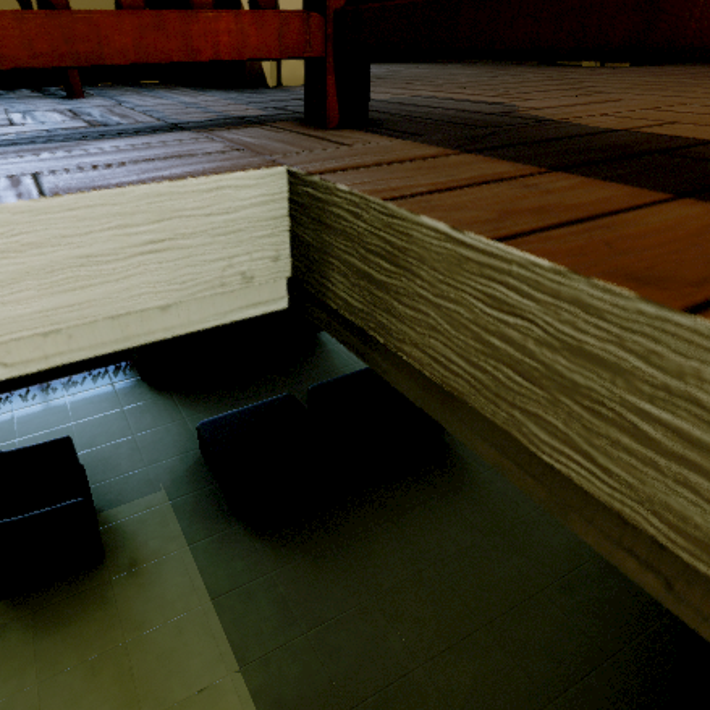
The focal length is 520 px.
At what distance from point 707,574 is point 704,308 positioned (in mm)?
163

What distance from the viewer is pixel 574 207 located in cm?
49

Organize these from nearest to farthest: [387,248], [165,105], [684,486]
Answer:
[684,486]
[387,248]
[165,105]

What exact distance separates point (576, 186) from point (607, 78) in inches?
67.7

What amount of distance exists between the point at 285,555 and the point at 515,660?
5.16ft

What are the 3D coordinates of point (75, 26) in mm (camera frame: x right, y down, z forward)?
(-379, -443, 666)

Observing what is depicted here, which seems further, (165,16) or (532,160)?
(165,16)

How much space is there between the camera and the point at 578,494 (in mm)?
411

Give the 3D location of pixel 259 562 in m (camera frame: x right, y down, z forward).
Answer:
(-0.69, 1.47, 3.61)

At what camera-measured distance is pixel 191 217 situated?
2.02 ft

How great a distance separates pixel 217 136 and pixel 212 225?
320mm

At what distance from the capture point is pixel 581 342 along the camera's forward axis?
0.37 meters

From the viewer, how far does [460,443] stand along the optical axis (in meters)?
4.81

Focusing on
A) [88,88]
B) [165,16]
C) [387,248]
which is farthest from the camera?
[88,88]

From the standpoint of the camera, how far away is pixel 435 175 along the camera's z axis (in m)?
0.60

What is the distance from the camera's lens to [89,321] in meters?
0.60

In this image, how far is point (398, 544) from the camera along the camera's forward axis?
3.82 m

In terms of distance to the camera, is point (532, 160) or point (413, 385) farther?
point (532, 160)

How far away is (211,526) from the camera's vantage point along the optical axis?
3857mm

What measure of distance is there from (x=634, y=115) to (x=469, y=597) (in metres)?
3.20

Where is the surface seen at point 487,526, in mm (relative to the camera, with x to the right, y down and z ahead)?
(977, 1291, 4009)

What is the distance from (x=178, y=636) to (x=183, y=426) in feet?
6.97

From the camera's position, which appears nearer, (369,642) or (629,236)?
(629,236)
